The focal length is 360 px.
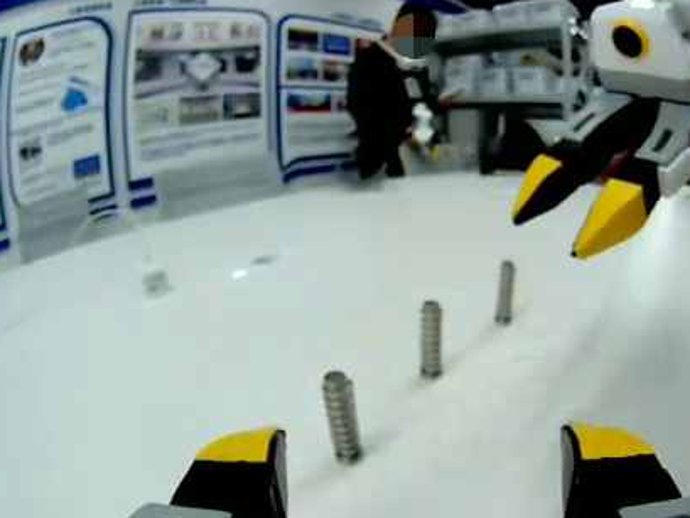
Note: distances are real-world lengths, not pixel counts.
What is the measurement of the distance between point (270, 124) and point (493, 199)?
175.1 cm

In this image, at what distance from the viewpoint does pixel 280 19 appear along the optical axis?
2002 millimetres

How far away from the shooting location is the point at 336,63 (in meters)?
2.361

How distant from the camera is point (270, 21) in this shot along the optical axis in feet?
6.465

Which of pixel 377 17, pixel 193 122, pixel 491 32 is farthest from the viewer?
pixel 377 17

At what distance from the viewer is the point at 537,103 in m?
2.044

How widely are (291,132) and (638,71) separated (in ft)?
7.719

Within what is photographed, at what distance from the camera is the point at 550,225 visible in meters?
0.622

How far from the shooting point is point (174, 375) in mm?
267

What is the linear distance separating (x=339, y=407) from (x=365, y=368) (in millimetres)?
99

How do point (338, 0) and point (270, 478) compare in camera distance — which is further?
point (338, 0)

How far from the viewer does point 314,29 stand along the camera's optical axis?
2.170m

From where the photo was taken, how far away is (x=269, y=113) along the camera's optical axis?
2183 mm

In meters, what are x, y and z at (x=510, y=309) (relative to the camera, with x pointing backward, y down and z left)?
(-0.297, 0.046, -0.148)

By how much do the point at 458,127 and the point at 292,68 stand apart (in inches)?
69.69

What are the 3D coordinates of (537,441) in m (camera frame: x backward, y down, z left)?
(-0.168, 0.109, -0.108)

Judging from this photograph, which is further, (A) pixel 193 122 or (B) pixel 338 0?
(B) pixel 338 0

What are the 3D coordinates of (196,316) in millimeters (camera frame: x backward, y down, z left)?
(-368, 61, 166)

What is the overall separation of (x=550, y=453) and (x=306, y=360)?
0.634ft

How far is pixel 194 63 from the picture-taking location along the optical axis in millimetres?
1789

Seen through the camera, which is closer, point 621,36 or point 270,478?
point 270,478

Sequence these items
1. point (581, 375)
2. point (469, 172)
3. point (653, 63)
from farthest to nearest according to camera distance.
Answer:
point (469, 172), point (581, 375), point (653, 63)

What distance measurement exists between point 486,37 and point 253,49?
68.45 inches
